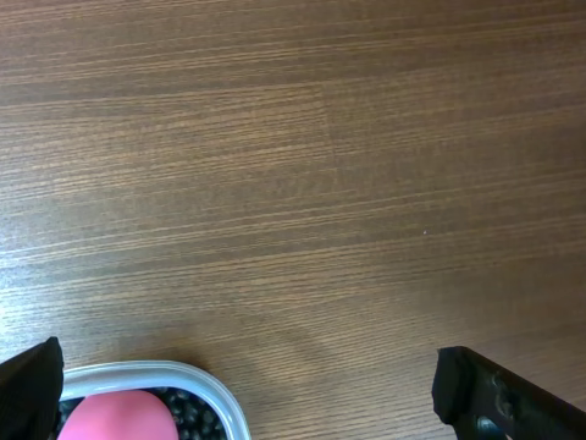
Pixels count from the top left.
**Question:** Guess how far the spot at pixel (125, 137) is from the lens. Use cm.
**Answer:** 26.7 cm

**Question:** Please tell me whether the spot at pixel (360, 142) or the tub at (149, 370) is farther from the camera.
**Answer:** the spot at pixel (360, 142)

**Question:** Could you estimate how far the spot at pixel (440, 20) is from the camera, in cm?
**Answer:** 30.1 cm

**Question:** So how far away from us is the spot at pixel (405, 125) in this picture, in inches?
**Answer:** 11.5 in

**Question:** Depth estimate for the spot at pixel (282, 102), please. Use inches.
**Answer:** 11.1 in

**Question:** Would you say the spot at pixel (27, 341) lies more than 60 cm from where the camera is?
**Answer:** nope

